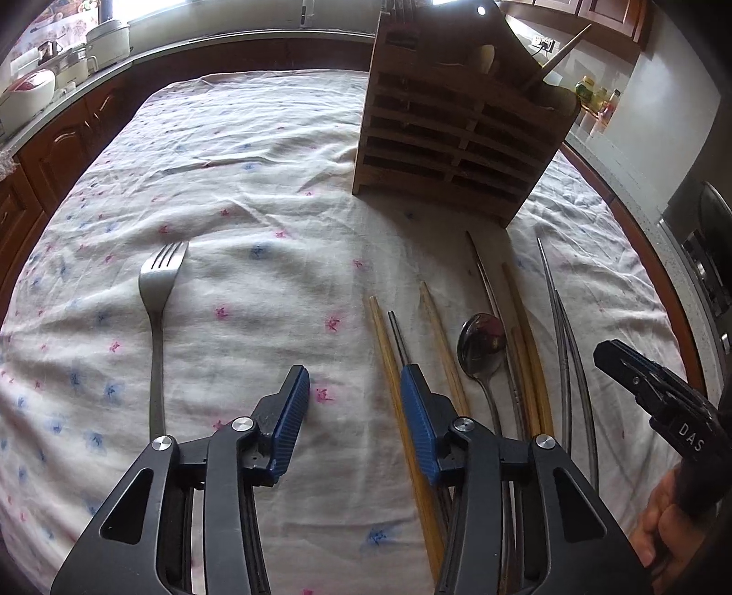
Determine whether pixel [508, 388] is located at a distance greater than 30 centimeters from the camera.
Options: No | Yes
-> No
